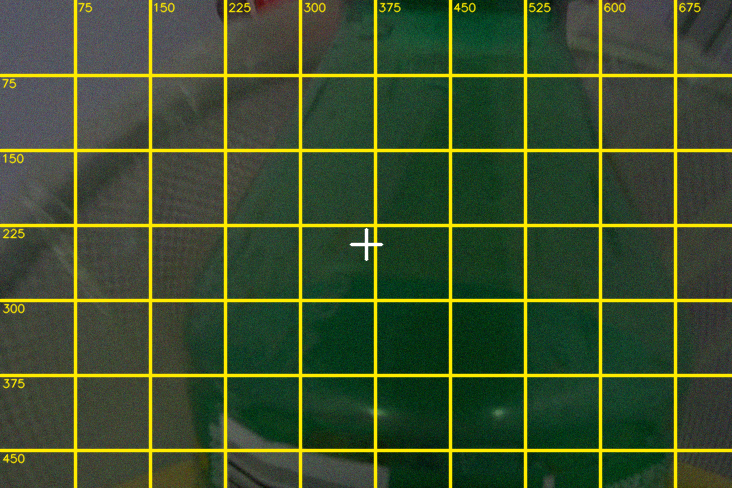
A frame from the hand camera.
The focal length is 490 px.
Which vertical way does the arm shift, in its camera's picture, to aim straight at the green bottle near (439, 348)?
Up
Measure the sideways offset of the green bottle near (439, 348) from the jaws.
Right 0.1in
